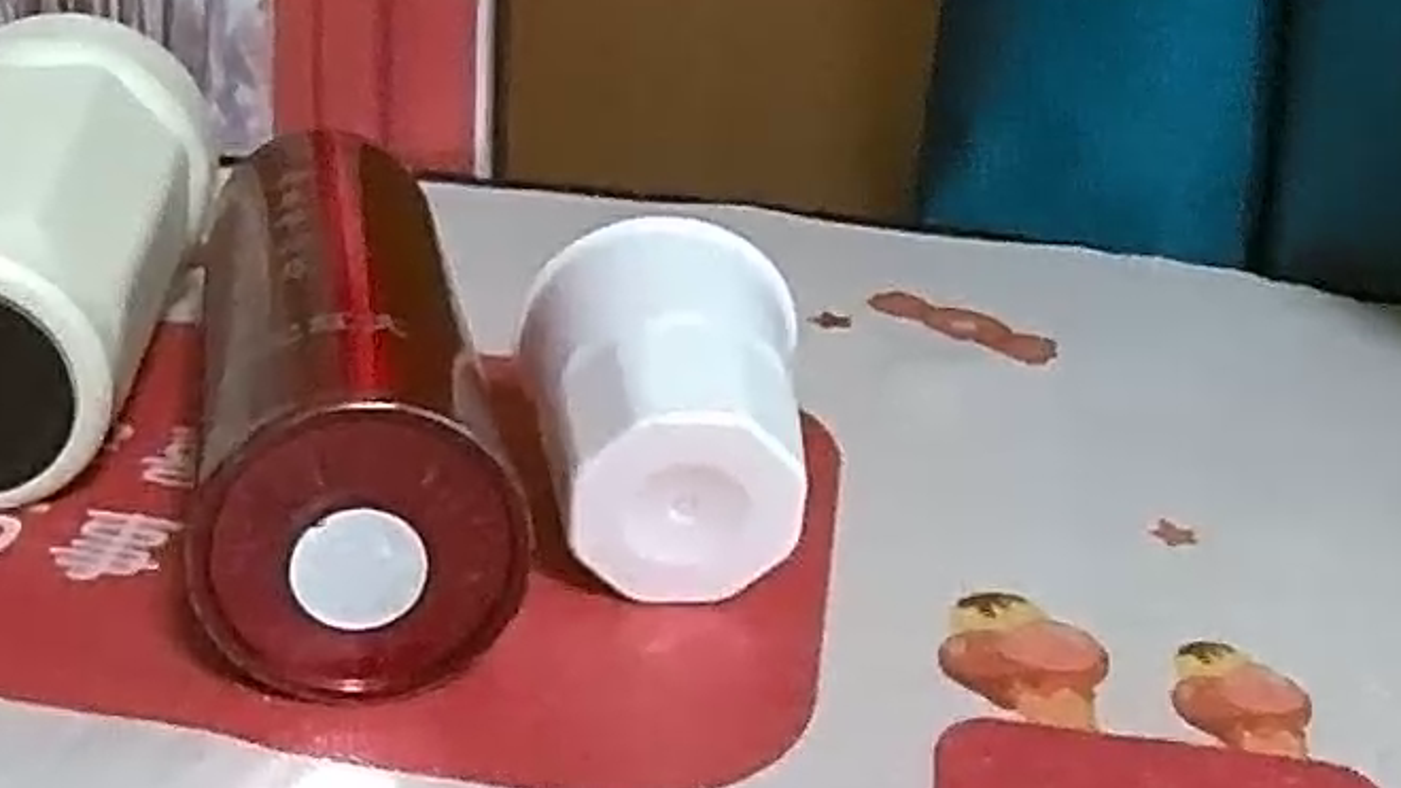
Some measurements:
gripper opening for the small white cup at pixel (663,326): 2.1 in
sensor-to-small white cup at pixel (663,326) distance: 12.8 in
